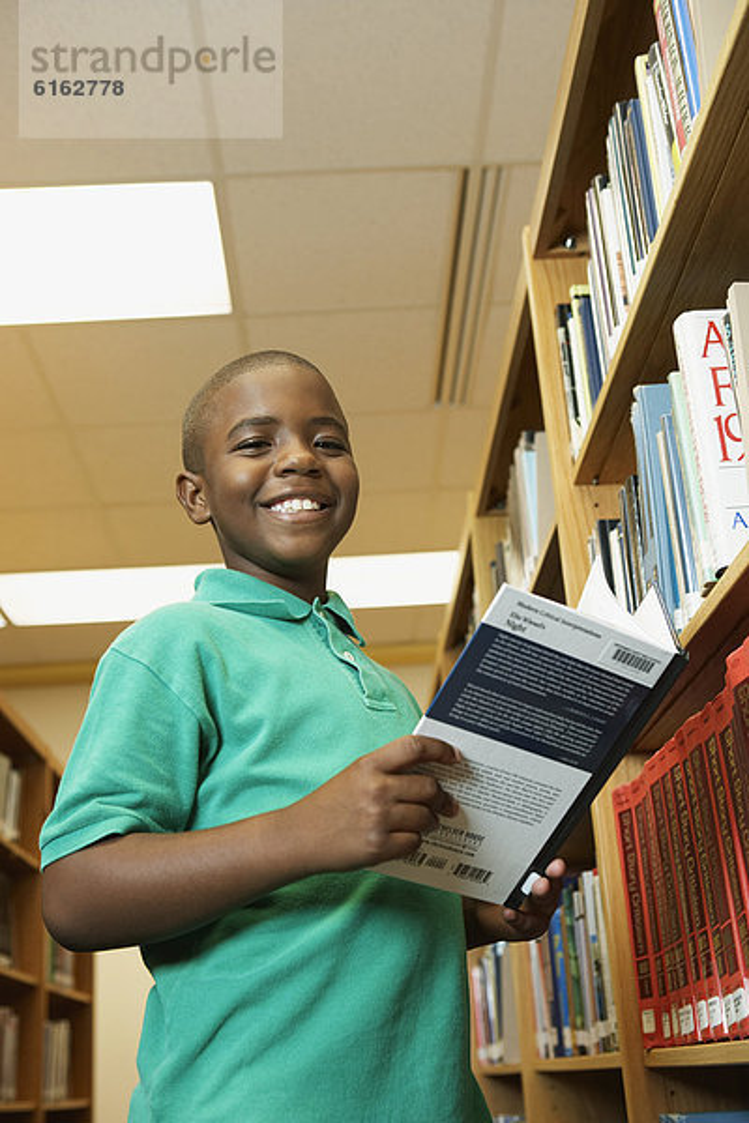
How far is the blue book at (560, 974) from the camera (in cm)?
208.4
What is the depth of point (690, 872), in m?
1.211
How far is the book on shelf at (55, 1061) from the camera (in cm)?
454.7
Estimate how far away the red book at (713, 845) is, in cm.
115.2
